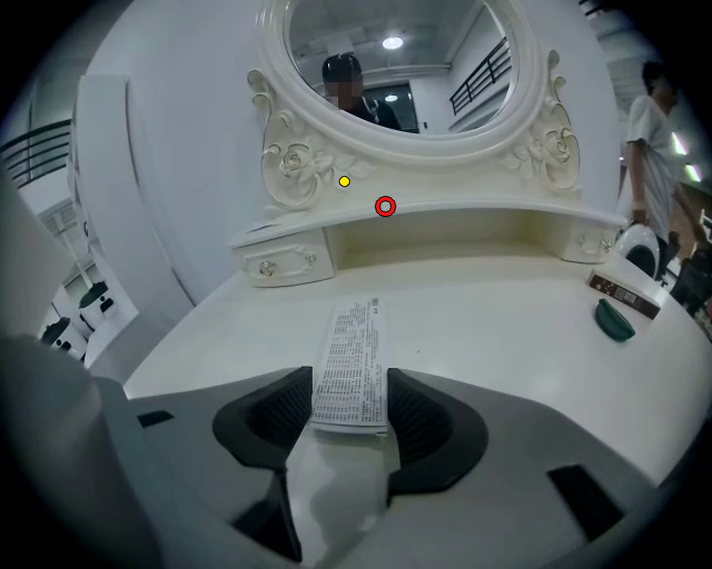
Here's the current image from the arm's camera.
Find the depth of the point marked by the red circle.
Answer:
18.8 cm
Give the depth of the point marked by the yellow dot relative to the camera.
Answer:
27.7 cm
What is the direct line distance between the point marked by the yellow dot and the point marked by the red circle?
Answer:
14.1 cm
